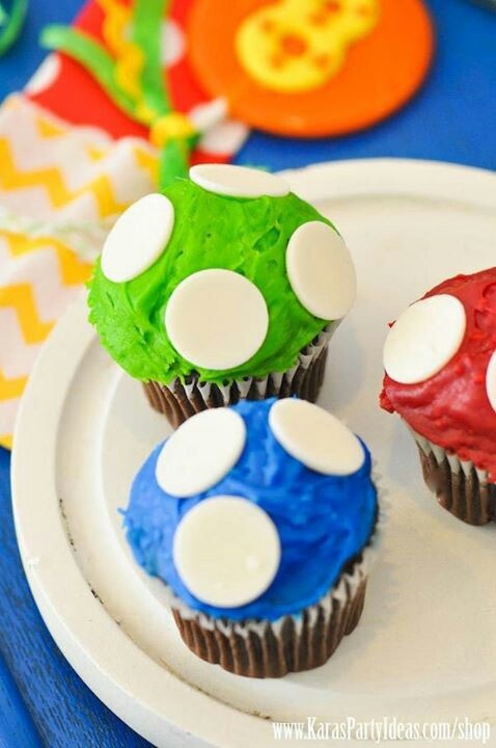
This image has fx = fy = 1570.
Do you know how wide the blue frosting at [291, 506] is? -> 2.5 inches
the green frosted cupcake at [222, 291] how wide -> 2.9 inches
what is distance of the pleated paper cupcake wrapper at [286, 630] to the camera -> 16.2 inches
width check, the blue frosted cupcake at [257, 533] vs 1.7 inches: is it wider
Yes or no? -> yes
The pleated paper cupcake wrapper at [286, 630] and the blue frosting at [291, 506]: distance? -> 1.4 inches
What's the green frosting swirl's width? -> 2.8 inches
